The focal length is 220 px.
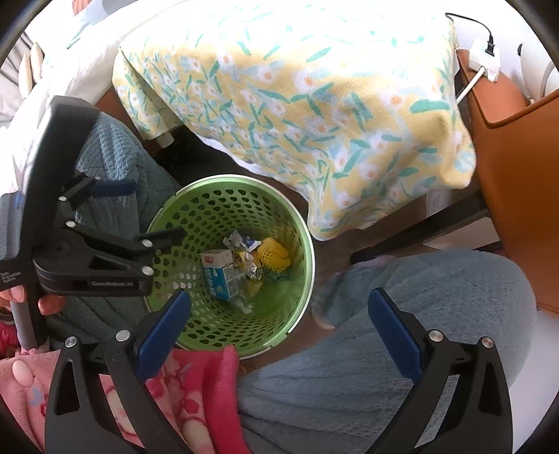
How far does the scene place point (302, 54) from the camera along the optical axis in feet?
0.326

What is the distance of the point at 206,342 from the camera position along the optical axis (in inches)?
11.62

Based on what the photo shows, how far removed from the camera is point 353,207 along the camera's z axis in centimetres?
17.8

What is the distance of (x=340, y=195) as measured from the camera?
17.3 cm

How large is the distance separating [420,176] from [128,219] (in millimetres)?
307

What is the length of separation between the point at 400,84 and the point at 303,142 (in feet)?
0.342

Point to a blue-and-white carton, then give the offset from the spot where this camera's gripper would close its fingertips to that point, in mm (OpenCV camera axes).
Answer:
[220,276], offset (-126, 63, 313)

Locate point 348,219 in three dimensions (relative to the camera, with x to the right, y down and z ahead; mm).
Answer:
(68, -11, 205)

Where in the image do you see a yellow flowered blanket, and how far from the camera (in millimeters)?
[314,105], 127 millimeters

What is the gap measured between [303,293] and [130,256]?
0.663 feet

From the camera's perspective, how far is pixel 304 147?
18.5 centimetres

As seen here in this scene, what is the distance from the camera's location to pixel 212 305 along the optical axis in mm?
450

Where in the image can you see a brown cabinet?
(517, 175)

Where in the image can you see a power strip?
(484,52)

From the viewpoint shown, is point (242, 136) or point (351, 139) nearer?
point (351, 139)

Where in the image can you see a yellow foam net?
(274, 253)

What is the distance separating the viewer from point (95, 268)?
0.310 ft

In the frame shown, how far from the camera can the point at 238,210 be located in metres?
0.406

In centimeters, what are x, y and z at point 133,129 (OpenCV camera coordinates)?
(-24.8, -17.2, 27.7)

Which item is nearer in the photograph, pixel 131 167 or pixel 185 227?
pixel 131 167

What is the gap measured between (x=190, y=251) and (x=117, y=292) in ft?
1.087

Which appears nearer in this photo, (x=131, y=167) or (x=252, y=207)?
(x=131, y=167)

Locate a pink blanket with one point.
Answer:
[196, 377]
